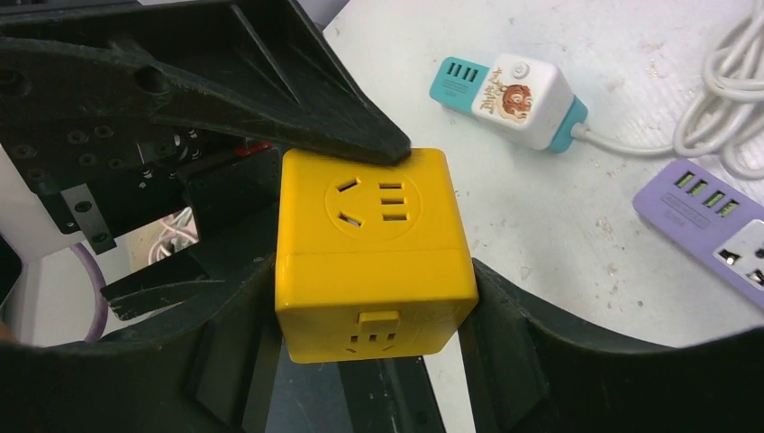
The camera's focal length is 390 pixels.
Seen from the camera, in which direction would pushing the purple power strip sideways first bring it nearer to the yellow cube socket: left or right?
Answer: left
If you removed whichever of the purple power strip or the white plug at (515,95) is further left in the image, which would remain?
Answer: the purple power strip
If a cord tied at the lens exactly reached the white plug, would it be too short for the yellow cube socket?
Answer: no
Suppose the white plug moved straight down the image without any sideways drift. Would it end up in the right half of the frame?
Answer: yes
Which wording, closer to or farther from, turns 'the purple power strip is ___ the lens than the yellow cube socket' into an incorrect statement?
Answer: closer to
